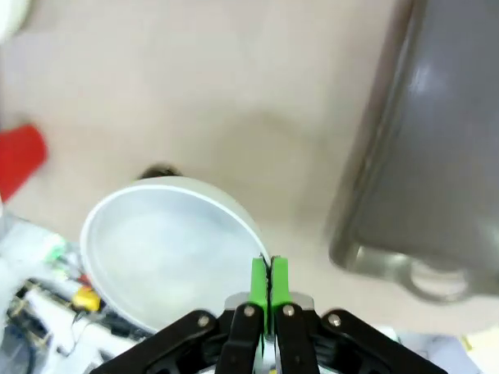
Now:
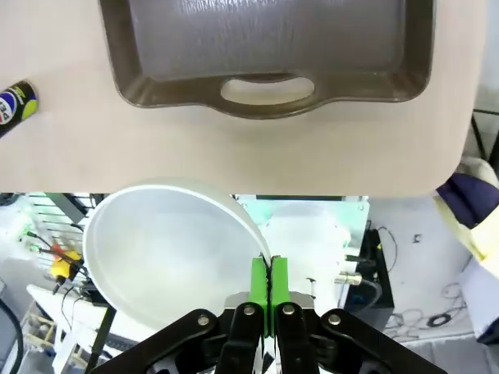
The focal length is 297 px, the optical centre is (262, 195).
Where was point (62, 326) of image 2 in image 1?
[63, 339]
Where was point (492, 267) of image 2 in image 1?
[476, 358]
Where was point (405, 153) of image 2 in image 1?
[482, 314]
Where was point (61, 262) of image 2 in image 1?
[91, 293]
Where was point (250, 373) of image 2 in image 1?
on the gripper
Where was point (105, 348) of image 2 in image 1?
hidden
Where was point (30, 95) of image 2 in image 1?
hidden
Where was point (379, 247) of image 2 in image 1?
hidden
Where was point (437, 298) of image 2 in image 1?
hidden
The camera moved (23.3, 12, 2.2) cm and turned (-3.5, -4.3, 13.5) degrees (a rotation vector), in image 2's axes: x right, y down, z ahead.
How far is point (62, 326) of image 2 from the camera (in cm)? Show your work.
Same point in image 1: (63, 339)
Lens distortion: too large to triangulate
Estimated depth ≈ 89.9 cm
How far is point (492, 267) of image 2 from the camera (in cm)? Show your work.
Same point in image 1: (476, 358)
Lens distortion: too large to triangulate
Estimated depth ≈ 68.8 cm
